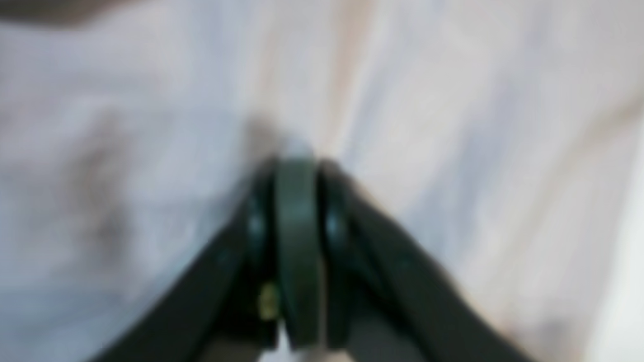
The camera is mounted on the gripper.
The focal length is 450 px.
The spot at pixel <254, 153> has a depth from the camera of 113 mm.
The spot at pixel <152, 121> has a depth from the camera of 111 mm.
From the viewpoint of this photo, the spot at pixel <113, 230> is 111 mm away.
Seen from the camera, the spot at pixel <187, 139> lies at a depth of 112 mm.
The spot at pixel <3, 358> appears at a camera distance of 112 mm.
